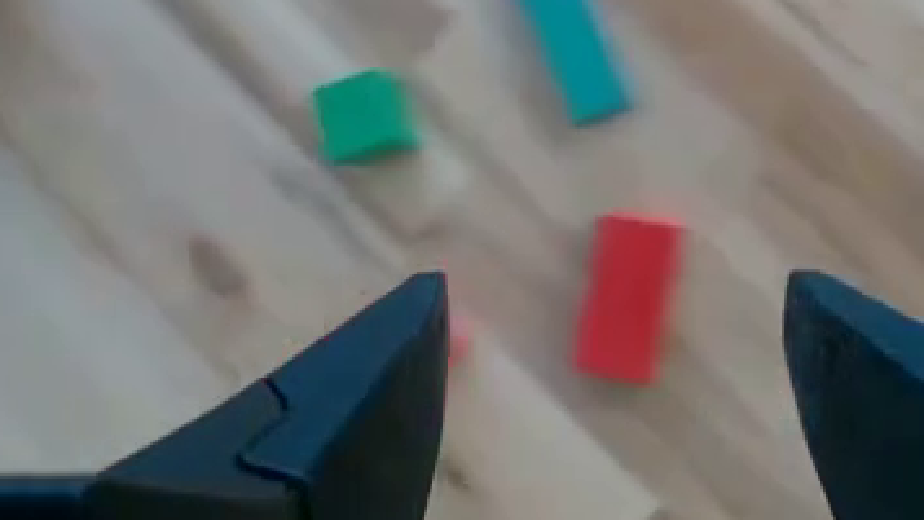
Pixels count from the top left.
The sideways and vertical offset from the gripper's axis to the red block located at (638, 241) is 2.5 cm right and 8.7 cm down.
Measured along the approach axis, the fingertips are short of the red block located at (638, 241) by 19.8 cm.
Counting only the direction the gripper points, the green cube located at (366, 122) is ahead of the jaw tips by 21.8 cm.
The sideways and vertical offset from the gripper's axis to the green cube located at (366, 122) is 8.2 cm left and 4.6 cm down.
